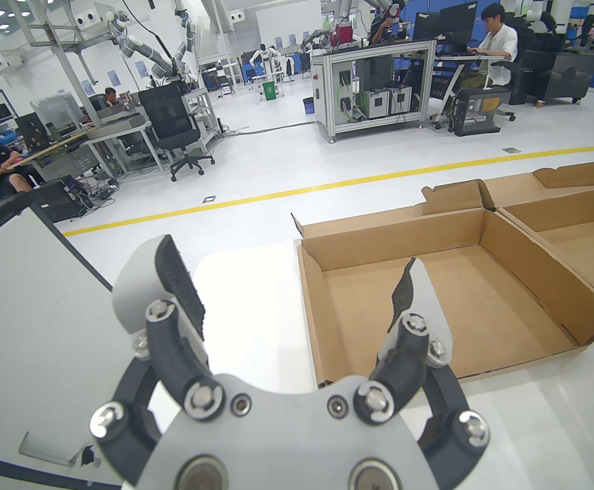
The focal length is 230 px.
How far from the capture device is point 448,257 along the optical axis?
386 millimetres

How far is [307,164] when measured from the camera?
2.63 m

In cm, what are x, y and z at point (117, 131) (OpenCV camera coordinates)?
(-250.5, -157.9, 297.3)

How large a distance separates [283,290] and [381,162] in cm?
239.7

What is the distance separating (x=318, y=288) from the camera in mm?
330

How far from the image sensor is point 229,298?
40.1 centimetres

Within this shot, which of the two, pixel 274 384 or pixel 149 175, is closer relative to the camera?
pixel 274 384

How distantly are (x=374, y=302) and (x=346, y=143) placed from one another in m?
2.96

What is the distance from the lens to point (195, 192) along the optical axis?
2589 millimetres

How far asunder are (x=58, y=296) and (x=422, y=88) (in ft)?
12.46

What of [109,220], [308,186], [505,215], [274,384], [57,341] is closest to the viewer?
[274,384]

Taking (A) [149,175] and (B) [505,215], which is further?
(A) [149,175]

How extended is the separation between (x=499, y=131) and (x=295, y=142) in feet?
8.16

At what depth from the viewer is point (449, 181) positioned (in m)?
1.96

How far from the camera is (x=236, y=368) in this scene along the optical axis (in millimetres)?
306

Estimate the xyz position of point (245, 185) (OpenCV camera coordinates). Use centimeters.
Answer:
(-56.6, -65.6, 249.7)

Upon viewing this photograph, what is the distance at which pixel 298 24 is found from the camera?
16.401ft

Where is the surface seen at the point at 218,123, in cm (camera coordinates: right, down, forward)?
(-138.9, -215.5, 396.6)

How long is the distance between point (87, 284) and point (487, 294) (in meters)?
0.76

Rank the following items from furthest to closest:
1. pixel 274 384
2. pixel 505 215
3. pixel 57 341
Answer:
pixel 57 341, pixel 505 215, pixel 274 384

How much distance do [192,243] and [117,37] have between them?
2.83 metres

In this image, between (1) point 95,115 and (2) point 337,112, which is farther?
(1) point 95,115

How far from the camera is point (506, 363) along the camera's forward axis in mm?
249
